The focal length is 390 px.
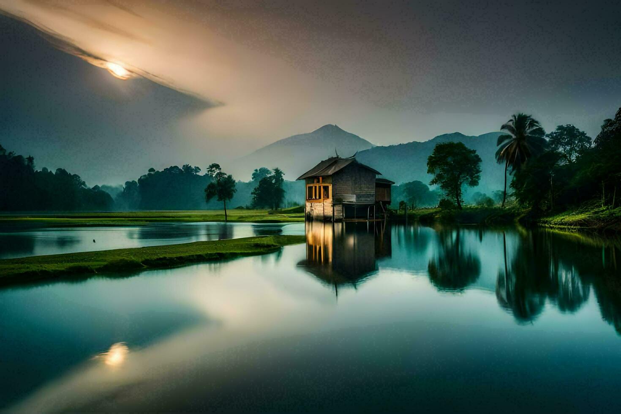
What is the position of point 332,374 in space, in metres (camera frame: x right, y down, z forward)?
(0.42, 3.15, 7.36)

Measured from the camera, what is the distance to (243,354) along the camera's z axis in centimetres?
837

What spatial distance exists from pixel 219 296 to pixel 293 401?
311 inches

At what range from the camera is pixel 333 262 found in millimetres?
20875

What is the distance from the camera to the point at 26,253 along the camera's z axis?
2441cm

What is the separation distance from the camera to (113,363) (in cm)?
802

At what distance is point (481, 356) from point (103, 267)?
55.9 feet

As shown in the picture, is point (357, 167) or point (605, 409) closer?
point (605, 409)

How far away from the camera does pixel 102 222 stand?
64625 mm

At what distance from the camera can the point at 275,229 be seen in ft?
158

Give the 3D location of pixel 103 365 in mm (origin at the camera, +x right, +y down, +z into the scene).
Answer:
(-4208, 3222, 7953)

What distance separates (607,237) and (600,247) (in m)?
8.90

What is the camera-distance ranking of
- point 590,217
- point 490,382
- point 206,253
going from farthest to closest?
1. point 590,217
2. point 206,253
3. point 490,382

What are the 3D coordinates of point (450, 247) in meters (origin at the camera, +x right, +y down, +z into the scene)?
(10.07, 2.90, 28.17)

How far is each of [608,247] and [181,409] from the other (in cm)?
2836

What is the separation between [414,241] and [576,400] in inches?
1026

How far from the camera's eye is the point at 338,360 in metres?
8.04

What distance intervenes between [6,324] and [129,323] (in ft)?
10.9

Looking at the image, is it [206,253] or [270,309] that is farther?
[206,253]

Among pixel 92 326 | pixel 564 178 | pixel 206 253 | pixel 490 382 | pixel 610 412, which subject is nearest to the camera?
pixel 610 412

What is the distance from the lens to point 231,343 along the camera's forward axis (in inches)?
357

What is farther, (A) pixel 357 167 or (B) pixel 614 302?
(A) pixel 357 167

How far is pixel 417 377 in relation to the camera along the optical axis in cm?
721
